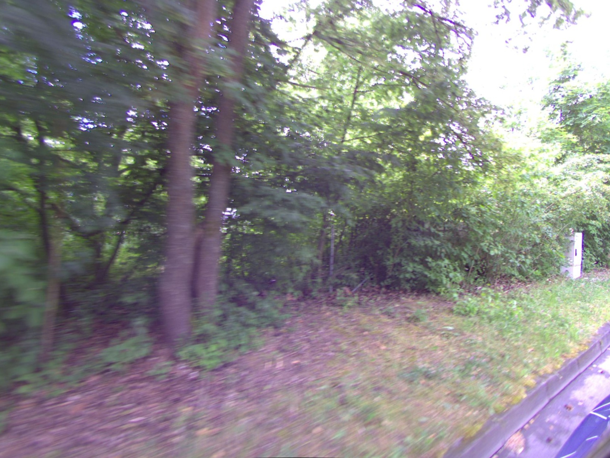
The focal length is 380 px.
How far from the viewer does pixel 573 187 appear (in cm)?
810

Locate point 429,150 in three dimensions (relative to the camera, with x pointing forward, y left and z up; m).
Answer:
(5.98, -1.95, 1.19)

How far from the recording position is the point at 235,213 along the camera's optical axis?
129 inches

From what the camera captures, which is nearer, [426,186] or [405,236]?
[426,186]

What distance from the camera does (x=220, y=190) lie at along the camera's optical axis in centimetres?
415

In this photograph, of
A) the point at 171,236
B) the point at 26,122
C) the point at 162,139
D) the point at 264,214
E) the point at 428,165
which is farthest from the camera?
the point at 428,165

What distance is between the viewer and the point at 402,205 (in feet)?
24.2

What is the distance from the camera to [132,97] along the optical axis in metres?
2.43

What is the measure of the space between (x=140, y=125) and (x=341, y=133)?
5.74 ft

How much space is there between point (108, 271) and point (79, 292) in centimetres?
196

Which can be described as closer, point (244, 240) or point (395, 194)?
point (244, 240)

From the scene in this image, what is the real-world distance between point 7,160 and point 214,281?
4104mm

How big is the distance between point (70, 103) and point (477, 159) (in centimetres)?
478

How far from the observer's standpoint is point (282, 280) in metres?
7.43

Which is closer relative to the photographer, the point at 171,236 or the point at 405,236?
the point at 171,236

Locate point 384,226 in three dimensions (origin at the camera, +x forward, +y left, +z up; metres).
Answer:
(7.14, -1.50, 0.04)

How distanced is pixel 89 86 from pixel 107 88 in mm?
95

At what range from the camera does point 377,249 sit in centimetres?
689

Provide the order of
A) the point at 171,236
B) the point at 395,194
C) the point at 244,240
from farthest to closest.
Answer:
the point at 395,194 → the point at 244,240 → the point at 171,236

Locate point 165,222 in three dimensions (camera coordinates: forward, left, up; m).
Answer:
(4.77, 1.77, 0.08)

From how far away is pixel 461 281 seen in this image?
6977 millimetres

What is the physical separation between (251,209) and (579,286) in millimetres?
6886

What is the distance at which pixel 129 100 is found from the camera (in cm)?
216
